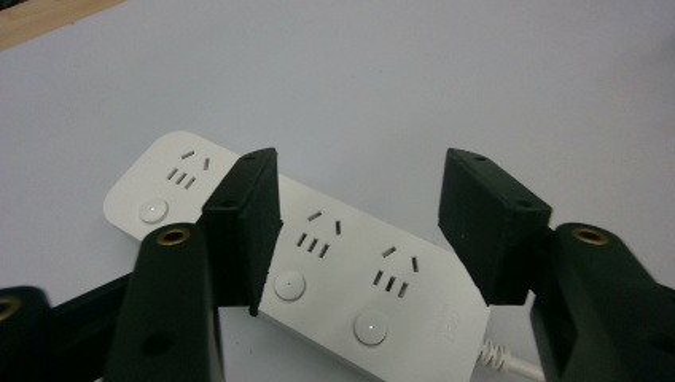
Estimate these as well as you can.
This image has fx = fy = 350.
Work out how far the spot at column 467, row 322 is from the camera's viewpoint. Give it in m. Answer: 0.155 m
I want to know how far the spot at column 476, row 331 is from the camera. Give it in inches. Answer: 6.0 in
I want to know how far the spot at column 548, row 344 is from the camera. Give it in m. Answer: 0.070 m
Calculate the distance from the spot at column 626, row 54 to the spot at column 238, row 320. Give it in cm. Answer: 35.4 cm
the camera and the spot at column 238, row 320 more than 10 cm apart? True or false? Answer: true
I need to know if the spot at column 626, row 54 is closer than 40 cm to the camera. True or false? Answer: true
